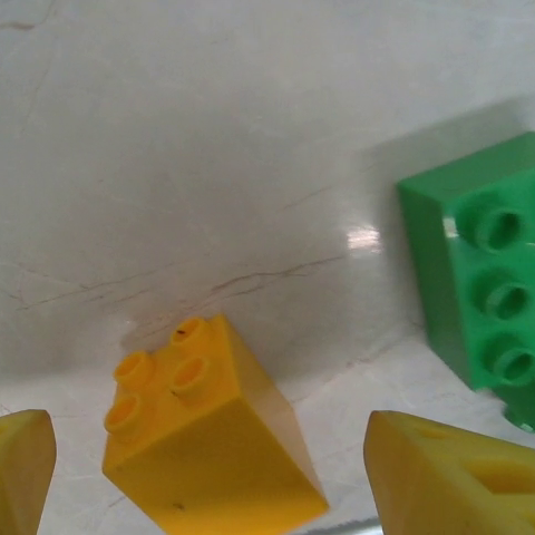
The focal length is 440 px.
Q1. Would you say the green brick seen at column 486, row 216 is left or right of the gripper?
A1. right

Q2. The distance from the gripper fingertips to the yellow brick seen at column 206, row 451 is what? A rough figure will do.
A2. 1 cm

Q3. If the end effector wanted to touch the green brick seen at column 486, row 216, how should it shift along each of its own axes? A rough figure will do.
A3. 5 cm right, 5 cm up, 1 cm forward

